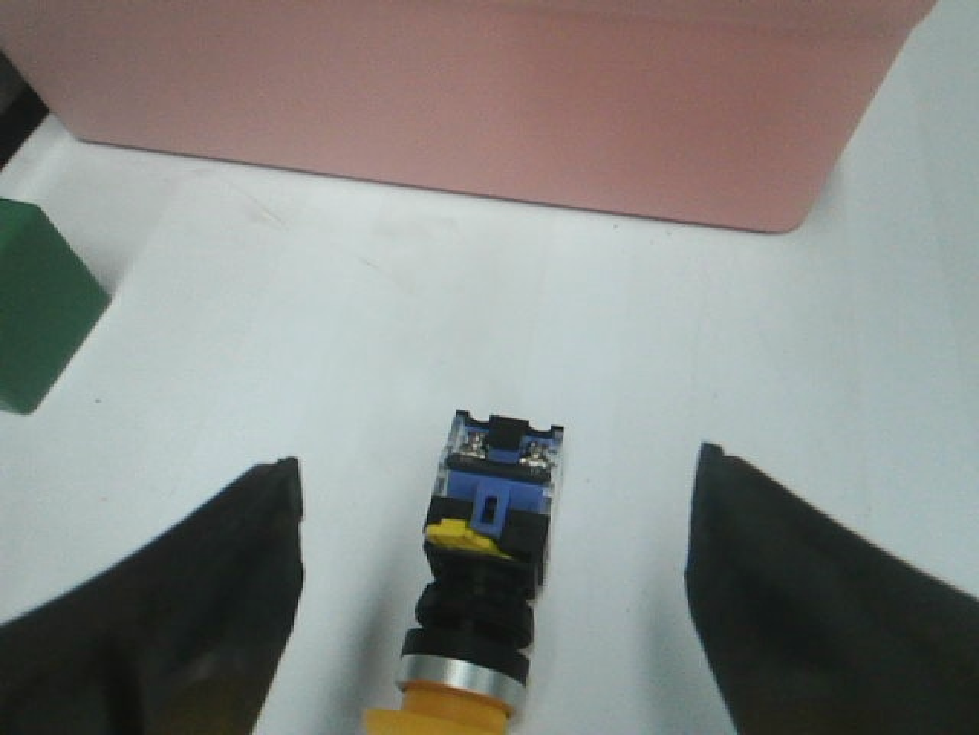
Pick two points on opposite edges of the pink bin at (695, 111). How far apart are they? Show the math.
True size ≈ 29.5 cm
Opposite edges: (58, 115), (860, 115)
Size in pixels = 860 - 58 = 802 px
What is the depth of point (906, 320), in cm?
24.2
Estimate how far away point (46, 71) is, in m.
0.282
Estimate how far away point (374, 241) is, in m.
0.278
